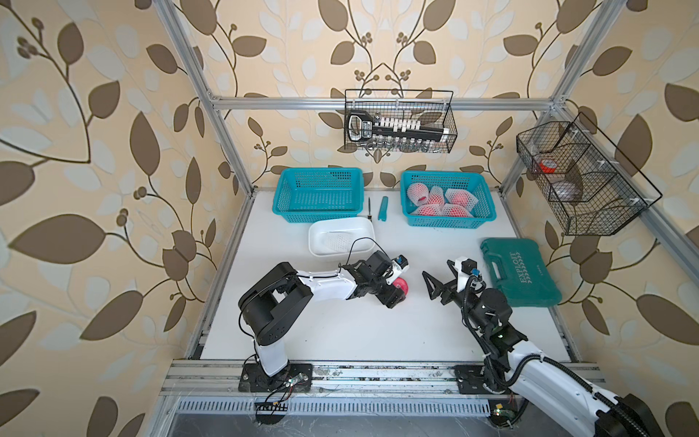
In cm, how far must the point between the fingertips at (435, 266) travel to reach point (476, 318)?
17.8
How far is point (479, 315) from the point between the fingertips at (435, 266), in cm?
18.9
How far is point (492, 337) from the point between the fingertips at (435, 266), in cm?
23.2
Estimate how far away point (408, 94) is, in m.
0.922
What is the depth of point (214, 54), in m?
0.841
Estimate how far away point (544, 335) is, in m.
0.838
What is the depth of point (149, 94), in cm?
69.2
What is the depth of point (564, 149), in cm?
86.6
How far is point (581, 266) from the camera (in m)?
0.843
